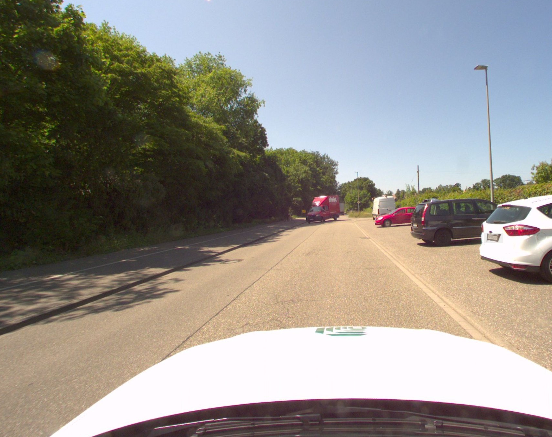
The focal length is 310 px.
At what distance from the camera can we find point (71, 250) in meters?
14.4

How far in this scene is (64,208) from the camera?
13343 mm

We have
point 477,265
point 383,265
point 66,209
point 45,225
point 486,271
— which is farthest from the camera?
point 66,209

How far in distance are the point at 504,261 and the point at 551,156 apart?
13.0 meters

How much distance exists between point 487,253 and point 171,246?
14034mm

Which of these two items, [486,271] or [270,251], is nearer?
[486,271]

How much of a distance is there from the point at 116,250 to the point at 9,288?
6595 millimetres

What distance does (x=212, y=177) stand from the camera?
83.8 ft

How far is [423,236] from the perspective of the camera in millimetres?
11071

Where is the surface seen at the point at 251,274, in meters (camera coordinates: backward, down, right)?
(-8.14, 1.36, -0.53)

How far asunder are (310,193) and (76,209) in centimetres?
6357

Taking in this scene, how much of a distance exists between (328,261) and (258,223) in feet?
91.1

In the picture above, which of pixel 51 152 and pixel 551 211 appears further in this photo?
pixel 51 152

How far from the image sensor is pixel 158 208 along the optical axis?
2050cm

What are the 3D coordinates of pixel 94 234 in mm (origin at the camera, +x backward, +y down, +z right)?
(-14528, 620, -7151)

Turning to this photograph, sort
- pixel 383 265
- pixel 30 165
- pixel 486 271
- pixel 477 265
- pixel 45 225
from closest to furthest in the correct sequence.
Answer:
1. pixel 486 271
2. pixel 477 265
3. pixel 383 265
4. pixel 30 165
5. pixel 45 225

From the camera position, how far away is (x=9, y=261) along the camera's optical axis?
11683mm

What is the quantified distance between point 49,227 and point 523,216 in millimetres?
14536

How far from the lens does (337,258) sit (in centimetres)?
965

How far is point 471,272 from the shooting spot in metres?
6.30

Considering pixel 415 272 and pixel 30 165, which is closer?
pixel 415 272

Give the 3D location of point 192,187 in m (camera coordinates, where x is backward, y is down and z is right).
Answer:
(-23.23, -2.13, -5.51)

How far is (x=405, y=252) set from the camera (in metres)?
9.97
